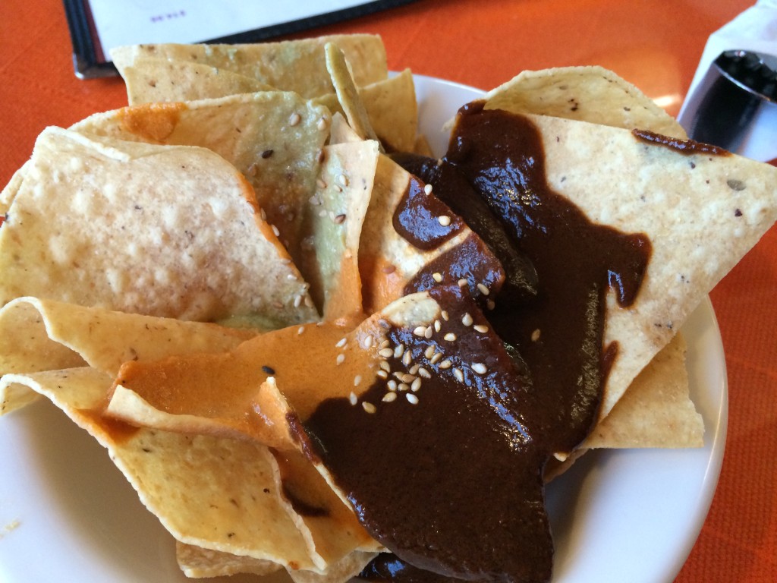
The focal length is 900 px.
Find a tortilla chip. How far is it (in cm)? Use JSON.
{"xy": [276, 60], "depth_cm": 22.8}
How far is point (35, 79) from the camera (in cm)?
28.9
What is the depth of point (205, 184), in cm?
19.5
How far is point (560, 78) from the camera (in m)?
0.204
